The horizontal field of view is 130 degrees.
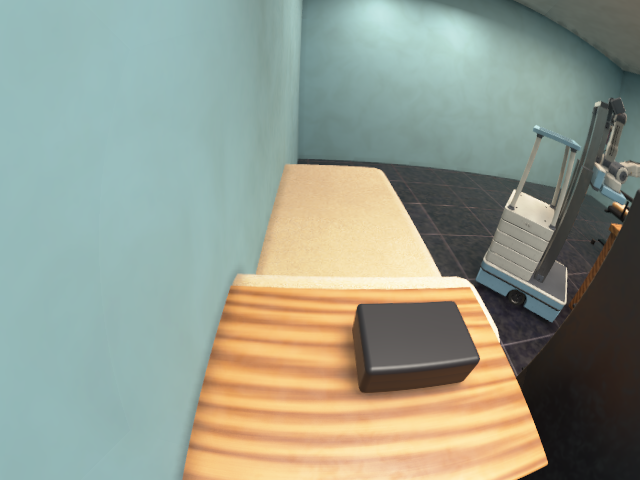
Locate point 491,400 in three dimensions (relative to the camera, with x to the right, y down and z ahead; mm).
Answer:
(340, 318, 422)

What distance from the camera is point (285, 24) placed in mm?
1376

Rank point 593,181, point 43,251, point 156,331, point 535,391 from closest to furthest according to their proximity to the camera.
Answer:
1. point 43,251
2. point 156,331
3. point 535,391
4. point 593,181

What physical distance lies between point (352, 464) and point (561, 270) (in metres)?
2.19

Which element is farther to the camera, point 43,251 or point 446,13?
point 446,13

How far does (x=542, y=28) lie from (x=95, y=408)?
5.54m

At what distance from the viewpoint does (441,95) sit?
10.879ft

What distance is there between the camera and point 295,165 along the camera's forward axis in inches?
79.50

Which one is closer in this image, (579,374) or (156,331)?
(156,331)

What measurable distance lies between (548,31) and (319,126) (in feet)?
13.67

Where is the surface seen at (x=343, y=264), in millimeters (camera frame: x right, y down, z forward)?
(91, 95, 1090)

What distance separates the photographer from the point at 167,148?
32.7 cm

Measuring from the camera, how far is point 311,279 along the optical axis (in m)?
0.74

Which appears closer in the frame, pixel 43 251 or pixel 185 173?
pixel 43 251

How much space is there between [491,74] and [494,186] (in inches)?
66.60

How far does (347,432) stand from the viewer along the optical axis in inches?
15.51

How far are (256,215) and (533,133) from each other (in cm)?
485.1

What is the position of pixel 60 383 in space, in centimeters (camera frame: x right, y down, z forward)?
(-20.4, 11.3, 13.3)

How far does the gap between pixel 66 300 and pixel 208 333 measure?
37.4 centimetres

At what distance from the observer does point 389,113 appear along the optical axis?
3.50 m

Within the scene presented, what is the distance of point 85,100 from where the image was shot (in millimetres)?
159

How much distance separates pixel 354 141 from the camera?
372.9 centimetres

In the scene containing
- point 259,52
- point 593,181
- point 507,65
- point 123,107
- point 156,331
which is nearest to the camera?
point 123,107
